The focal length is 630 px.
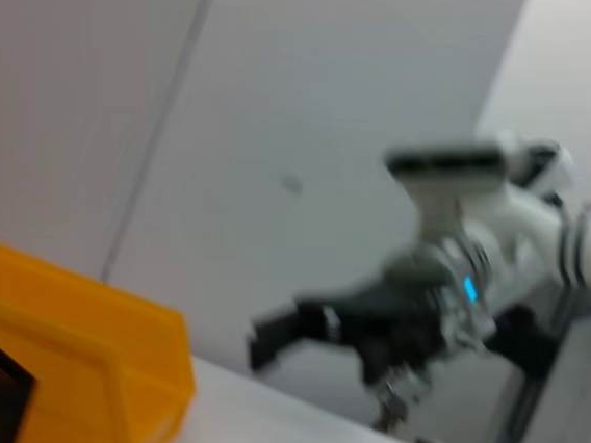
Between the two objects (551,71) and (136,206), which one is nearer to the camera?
(136,206)

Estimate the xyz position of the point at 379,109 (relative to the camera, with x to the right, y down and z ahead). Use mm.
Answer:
(110, -148, 839)

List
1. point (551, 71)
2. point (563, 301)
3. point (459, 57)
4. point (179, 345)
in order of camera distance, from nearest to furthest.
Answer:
point (179, 345)
point (459, 57)
point (563, 301)
point (551, 71)

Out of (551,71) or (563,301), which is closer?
(563,301)

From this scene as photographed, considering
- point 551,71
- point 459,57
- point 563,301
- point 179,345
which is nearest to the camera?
point 179,345

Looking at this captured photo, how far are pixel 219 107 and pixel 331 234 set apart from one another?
22.7 cm

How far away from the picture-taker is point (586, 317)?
74.59 inches

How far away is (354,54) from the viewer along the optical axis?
0.839 m

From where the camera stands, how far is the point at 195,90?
853 mm

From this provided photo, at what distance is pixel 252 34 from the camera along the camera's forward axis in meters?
0.846

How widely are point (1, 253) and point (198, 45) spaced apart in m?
0.419

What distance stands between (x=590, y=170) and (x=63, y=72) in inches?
88.99

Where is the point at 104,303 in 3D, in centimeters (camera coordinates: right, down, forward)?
(-16.1, 6.9, 53.5)

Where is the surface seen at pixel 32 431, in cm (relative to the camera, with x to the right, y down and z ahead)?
(-17.1, 13.7, 41.4)

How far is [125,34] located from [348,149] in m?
0.313

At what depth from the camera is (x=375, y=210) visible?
33.24 inches

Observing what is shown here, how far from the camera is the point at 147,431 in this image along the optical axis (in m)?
0.433

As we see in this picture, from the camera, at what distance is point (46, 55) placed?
1.905ft

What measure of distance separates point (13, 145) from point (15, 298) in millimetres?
142

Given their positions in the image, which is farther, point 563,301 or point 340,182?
point 563,301

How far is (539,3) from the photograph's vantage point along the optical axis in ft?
7.988

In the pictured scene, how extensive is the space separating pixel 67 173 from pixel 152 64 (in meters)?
0.179

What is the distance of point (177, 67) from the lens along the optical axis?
2.755 feet
